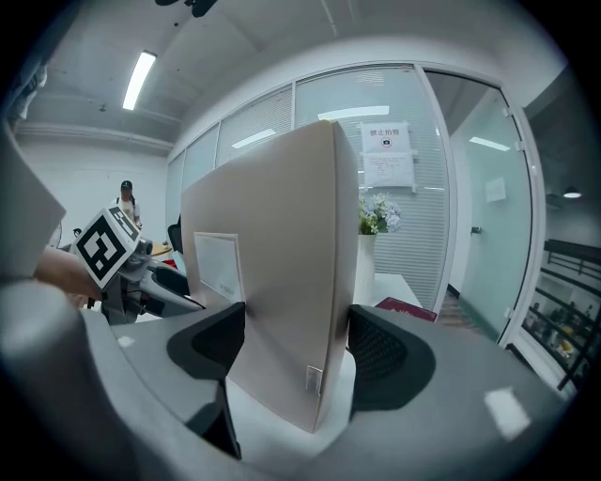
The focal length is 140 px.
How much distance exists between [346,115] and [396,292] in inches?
45.19

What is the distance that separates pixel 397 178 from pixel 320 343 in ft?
3.230

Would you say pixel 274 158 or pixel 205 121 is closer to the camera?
pixel 274 158

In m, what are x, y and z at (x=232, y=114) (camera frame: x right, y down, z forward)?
(-0.802, -1.492, 1.321)

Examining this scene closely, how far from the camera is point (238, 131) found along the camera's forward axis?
4.218ft

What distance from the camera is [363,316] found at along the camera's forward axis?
6.6 cm

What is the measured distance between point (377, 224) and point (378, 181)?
0.623 meters

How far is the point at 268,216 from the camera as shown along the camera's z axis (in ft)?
0.228

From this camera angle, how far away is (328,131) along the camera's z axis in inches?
1.97

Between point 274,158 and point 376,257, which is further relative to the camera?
point 376,257

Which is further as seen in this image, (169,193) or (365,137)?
(169,193)

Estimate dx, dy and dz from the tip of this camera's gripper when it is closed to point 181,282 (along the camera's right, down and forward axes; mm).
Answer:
(-199, 28, 97)

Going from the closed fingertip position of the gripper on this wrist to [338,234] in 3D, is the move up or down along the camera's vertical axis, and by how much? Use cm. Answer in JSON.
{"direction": "up", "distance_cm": 5.4}

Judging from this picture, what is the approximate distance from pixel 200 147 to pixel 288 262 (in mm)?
2541

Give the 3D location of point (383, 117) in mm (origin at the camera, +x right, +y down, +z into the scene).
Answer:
(577, -801, 707)

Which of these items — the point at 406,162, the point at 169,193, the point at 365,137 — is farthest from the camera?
the point at 169,193

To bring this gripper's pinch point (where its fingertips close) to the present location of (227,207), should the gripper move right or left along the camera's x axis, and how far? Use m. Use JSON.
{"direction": "left", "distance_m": 0.039}

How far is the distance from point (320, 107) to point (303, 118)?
16.3cm

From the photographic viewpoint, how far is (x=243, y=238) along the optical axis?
8.1 cm

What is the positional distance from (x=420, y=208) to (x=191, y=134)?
3270 millimetres

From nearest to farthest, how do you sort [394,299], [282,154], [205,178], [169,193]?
1. [282,154]
2. [205,178]
3. [394,299]
4. [169,193]

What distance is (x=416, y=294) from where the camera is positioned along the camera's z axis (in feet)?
2.435

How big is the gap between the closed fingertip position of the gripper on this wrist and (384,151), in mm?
1026

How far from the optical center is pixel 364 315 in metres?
0.066

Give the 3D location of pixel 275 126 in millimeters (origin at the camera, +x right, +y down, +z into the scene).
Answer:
(-202, -984, 1078)

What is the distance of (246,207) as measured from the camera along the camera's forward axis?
7.7cm

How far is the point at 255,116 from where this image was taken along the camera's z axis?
117.0cm
